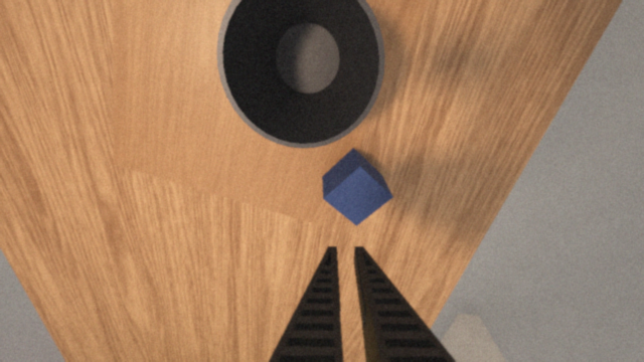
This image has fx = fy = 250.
Judging by eye, the block at (355,187) is 0.238 metres from the camera.
From the viewpoint of this photo, the cup at (301,67) is 0.228 metres away.
Of point (92,16) and point (283,135), the one sitting further away is point (92,16).
From the lens, point (536,241) is about 1.335 metres away.
The estimated distance from the cup at (301,67) to the block at (355,187) is 0.119 metres.
The distance from the camera to point (535,45) is 0.228 metres.
Of the pair point (386,57) and point (243,266), the one farther out is point (243,266).
